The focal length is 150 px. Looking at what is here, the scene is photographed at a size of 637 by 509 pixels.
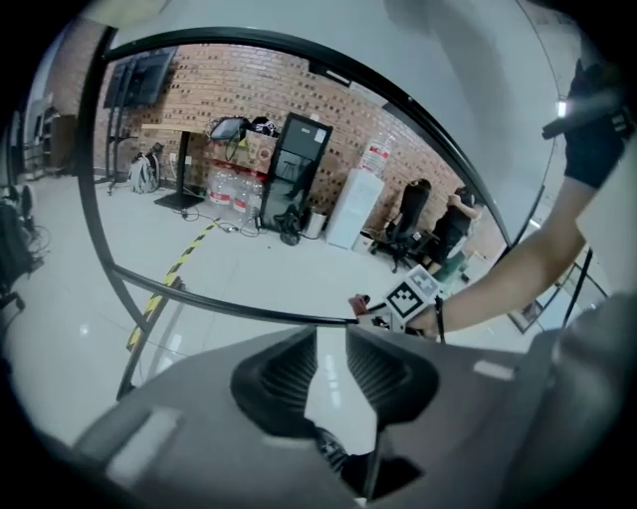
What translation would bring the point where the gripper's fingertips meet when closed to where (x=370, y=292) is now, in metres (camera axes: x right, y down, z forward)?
(0.360, 0.270, 1.062)

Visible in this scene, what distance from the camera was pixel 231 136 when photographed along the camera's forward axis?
2.624 ft

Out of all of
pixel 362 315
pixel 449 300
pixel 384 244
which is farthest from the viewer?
pixel 384 244

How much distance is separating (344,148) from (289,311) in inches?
63.56

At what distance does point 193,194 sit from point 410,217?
7.851ft

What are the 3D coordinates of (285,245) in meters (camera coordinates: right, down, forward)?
(-0.343, -0.069, 1.255)

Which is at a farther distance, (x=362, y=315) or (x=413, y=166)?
(x=413, y=166)

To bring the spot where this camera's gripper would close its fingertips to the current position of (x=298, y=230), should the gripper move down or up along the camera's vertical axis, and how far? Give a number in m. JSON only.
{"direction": "up", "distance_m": 0.259}

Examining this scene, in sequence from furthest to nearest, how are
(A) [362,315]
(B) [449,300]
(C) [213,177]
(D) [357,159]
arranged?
(D) [357,159] → (C) [213,177] → (A) [362,315] → (B) [449,300]

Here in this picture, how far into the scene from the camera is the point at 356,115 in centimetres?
122.2

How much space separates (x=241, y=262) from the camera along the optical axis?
88.7cm

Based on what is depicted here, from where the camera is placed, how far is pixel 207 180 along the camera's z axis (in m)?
1.316

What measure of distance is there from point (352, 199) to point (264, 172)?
816 mm

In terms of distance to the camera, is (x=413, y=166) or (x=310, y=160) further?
(x=413, y=166)

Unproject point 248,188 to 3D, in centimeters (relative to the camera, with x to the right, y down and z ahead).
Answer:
(-64.6, -54.4, 112.4)

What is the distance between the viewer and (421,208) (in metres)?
1.353

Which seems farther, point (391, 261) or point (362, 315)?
point (391, 261)

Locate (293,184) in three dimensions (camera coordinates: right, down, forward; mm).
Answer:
(-269, -574, 1174)

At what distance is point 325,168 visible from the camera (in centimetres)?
149.3

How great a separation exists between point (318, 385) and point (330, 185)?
171.2cm

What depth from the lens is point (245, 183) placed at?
3.610ft

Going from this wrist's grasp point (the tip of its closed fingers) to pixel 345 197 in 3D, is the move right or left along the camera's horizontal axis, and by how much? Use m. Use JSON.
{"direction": "right", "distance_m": 0.186}

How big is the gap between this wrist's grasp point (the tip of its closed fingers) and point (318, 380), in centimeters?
63.3

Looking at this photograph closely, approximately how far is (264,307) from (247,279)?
209mm

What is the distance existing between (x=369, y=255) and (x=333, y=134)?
4.640ft

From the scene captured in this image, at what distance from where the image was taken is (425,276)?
25.3cm

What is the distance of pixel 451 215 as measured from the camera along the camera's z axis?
1.355 metres
